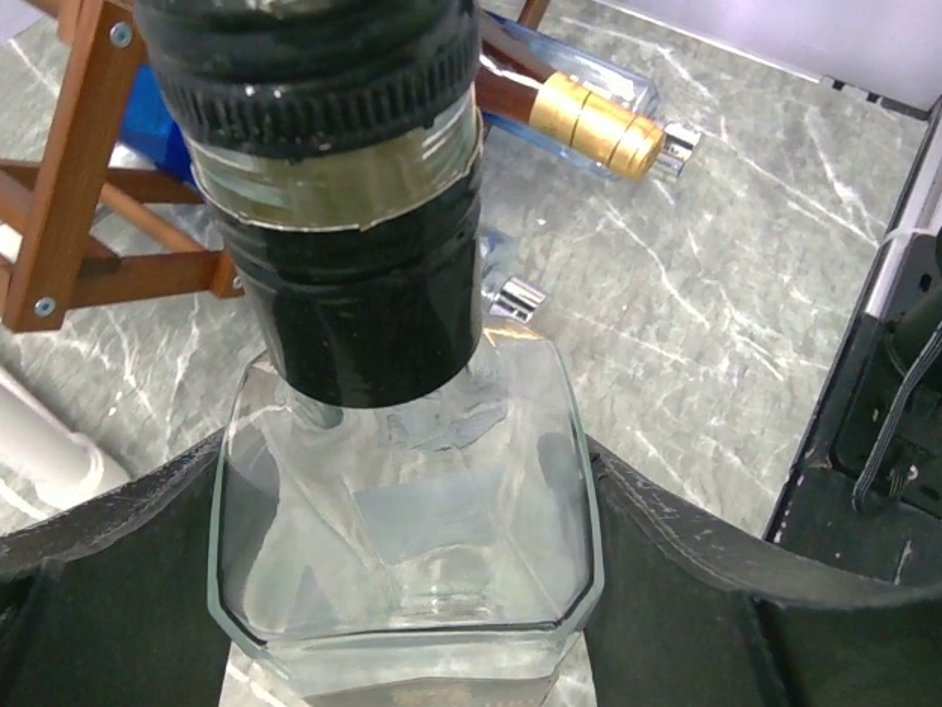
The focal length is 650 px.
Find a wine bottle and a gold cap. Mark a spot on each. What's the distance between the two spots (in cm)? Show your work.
Wine bottle: pixel (546, 82), depth ≈ 31.7 cm
Gold cap: pixel (585, 121), depth ≈ 31.2 cm
Offset in the image plane ≈ 2.8 cm
Depth offset = 31.7 - 31.2 = 0.5 cm
Total distance = √(offset in the image plane² + depth offset²) = √(2.8² + 0.5²) = 2.8 cm
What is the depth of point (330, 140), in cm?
6.5
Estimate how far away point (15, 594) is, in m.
0.061
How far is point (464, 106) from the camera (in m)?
0.072
